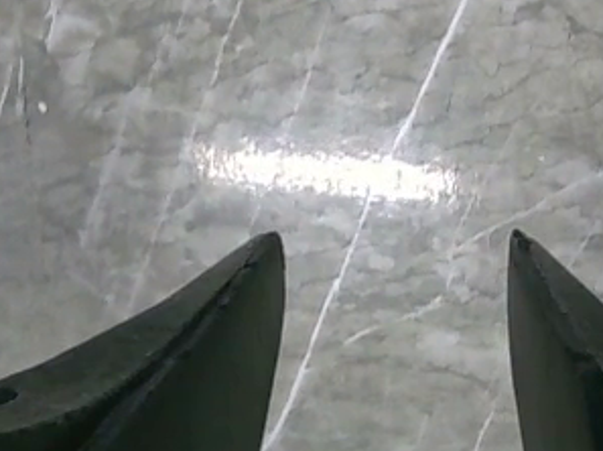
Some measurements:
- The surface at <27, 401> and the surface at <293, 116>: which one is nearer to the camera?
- The surface at <27, 401> is in front.
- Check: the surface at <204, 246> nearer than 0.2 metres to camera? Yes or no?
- no
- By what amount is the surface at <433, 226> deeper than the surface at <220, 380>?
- by 0.182 metres
